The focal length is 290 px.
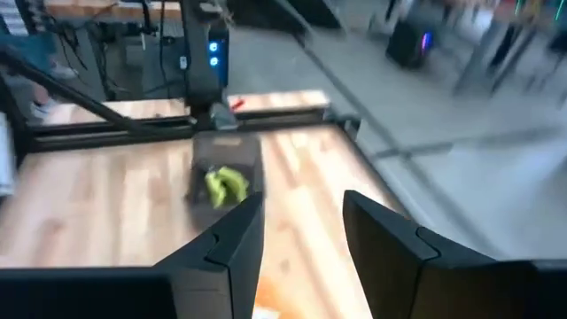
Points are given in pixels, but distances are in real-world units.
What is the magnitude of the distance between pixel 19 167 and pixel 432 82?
11.943ft

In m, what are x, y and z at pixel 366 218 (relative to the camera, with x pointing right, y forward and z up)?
(0.024, 0.083, -0.017)

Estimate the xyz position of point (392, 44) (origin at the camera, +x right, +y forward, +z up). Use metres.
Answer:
(1.350, 3.508, 1.374)

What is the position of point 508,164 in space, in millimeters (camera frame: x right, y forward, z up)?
(1809, 2285, -53)

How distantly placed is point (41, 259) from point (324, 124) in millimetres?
666

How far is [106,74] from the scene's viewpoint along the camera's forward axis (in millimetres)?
1574

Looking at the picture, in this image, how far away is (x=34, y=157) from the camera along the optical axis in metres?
0.592

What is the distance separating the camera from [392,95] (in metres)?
2.915

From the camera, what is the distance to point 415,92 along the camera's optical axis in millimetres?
3035

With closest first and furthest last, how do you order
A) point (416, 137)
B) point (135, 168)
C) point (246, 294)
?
point (246, 294) → point (135, 168) → point (416, 137)

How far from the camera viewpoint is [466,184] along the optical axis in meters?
2.031

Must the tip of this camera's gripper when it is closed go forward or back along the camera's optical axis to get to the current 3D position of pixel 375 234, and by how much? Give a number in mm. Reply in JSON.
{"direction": "back", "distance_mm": 32}

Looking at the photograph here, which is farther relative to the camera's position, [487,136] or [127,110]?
[487,136]

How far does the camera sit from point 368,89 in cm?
295.0

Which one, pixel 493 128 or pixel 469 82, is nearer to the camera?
pixel 493 128

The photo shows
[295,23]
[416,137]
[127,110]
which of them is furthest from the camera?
[416,137]

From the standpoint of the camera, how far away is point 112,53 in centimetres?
265.5

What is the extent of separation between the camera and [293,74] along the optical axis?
2.975m

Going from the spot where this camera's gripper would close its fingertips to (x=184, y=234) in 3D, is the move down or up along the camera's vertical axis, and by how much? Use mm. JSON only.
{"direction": "down", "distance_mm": 116}

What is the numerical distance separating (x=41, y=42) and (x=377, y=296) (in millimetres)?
1897

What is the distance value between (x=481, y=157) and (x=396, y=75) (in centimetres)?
138.6

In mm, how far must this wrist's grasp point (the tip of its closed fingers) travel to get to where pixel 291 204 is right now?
492

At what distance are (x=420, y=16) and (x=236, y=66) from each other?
225.4 cm

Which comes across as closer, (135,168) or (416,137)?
(135,168)

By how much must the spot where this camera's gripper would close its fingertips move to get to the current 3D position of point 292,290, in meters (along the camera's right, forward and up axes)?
(0.007, 0.354, -0.194)

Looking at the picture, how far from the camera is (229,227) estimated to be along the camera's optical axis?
0.077 m

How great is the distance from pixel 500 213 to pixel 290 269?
1972mm
